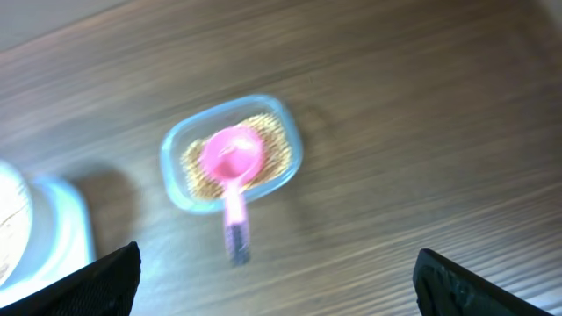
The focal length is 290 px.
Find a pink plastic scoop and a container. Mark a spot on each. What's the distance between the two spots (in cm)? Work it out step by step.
Pink plastic scoop: pixel (231, 159), depth ≈ 36.1 cm
Container: pixel (231, 112), depth ≈ 35.6 cm
Difference in the image plane ≈ 5.8 cm
Depth difference = 36.1 - 35.6 = 0.5 cm
Total distance = √(difference in the image plane² + depth difference²) = √(5.8² + 0.5²) = 5.8 cm
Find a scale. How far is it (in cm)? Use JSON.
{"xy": [59, 253], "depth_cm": 37.2}
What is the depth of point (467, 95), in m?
0.388
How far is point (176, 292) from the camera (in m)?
0.379
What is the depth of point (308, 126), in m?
0.406
